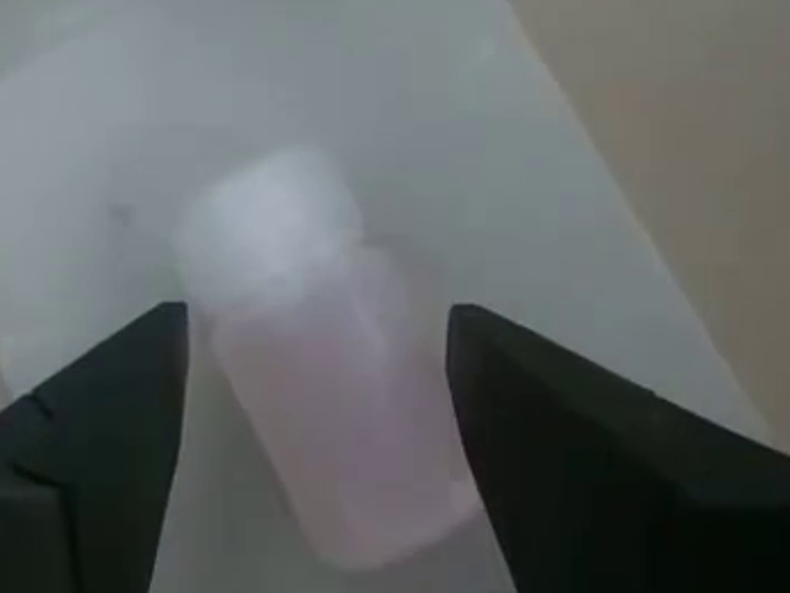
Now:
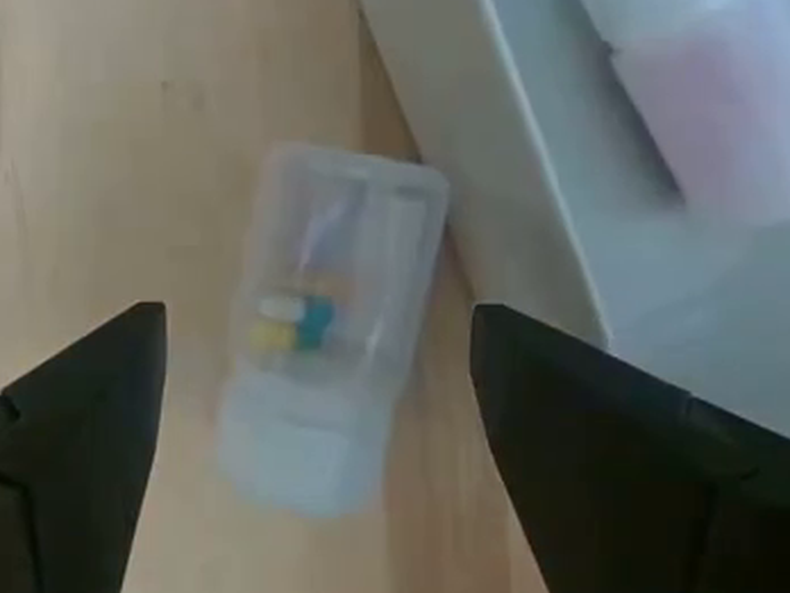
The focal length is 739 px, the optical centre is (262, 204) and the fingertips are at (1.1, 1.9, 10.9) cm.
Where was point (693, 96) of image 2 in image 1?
[284, 380]
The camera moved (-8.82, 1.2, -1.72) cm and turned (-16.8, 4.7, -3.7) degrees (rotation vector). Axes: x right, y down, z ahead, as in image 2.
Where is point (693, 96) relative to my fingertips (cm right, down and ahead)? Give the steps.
Same point in image 1: (284, 380)
Lens distortion: small
Without the rotation = (284, 380) rotated by (16.8, -4.7, 3.7) degrees = (219, 159)
Parallax in x = 219 - 693 = -474 px
Pixels from centre = 219 - 262 = -43 px
Depth = (focal length * move right - pixels from centre * move ahead) / parallax = (739 * (-8.82) - (-43) * (-1.72)) / (-474) = (-6517.98 - 73.96) / (-474) = -6591.94 / (-474) = 13.9 cm
Right of the camera = (x - centre x) * depth / focal length = (693 - 262) * 13.9 / 739 = 8.1 cm
Down from the camera = (y - centre y) * depth / focal length = (96 - 204) * 13.9 / 739 = -2.0 cm
From the fingertips = (right, down, depth) - fingertips = (8.1, -2.0, 13.9) - (1.1, 1.9, 10.9) = (7.0, -3.9, 3.0) cm
Between the fingers? no
